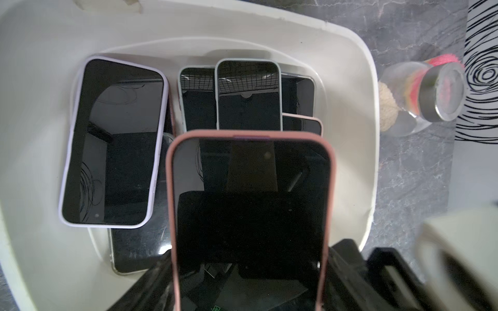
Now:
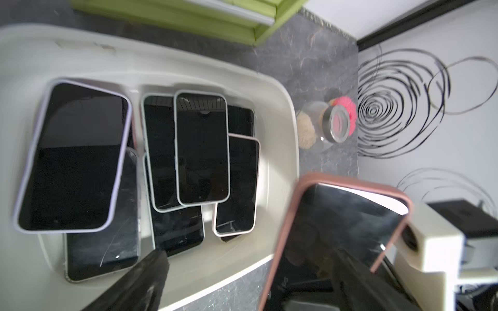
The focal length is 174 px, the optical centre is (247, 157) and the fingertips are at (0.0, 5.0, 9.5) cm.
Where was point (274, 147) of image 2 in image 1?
[340, 131]
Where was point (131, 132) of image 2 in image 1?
[169, 114]
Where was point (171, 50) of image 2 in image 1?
out of view
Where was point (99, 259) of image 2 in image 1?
[143, 253]
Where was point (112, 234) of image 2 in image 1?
[154, 229]
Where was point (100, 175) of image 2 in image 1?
[137, 166]
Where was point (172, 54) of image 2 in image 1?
[212, 3]
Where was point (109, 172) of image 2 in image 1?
[146, 163]
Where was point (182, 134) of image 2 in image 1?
[224, 119]
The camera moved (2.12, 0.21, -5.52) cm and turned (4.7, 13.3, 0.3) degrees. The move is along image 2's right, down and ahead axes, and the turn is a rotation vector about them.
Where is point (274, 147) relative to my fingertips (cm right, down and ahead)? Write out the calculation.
Match in image 1: (340, 131)
Lens distortion: small
With the camera's turn undone = (340, 131) rotated by (-4.7, -13.3, -0.3) degrees = (292, 147)
Disparity in x = 292 - 274 = 18 px
Pixels from centre = 292 - 247 = 45 px
Depth = (focal length * move right - pixels from centre * move ahead) / disparity = (174 * 2.12 - 45 * (-5.52)) / 18 = (368.88 - (-248.4)) / 18 = 617.28 / 18 = 34.3 cm
Right of the camera = (x - centre x) * depth / focal length = (274 - 247) * 34.3 / 174 = 5.3 cm
Down from the camera = (y - centre y) * depth / focal length = (147 - 157) * 34.3 / 174 = -2.0 cm
Offset = (right, down, depth) - fingertips = (5.3, -2.0, 34.3) - (0.0, 5.0, 9.5) = (5.3, -7.0, 24.8) cm
Is that point where the fingertips would close? no
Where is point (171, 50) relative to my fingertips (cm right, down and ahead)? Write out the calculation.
Match in image 1: out of view, so can't triangulate
Estimated depth ~ 19.3 cm
Right of the camera ~ -8.4 cm
Down from the camera ~ -11.1 cm
Offset = (right, down, depth) - fingertips = (-8.4, -11.1, 19.3) - (0.0, 5.0, 9.5) = (-8.4, -16.1, 9.8) cm
Is that point where the fingertips would close? no
